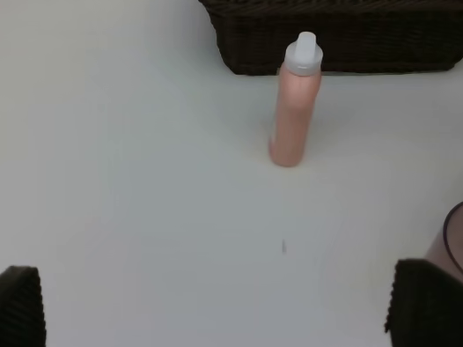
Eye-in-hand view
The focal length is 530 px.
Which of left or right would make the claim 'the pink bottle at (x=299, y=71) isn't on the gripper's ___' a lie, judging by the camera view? right
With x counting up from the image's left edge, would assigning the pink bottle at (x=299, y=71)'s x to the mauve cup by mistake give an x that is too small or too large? too small
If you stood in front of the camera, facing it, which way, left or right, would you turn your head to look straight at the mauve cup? left
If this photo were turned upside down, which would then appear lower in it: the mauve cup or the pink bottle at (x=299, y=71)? the pink bottle
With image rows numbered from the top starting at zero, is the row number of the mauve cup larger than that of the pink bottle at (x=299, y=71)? yes
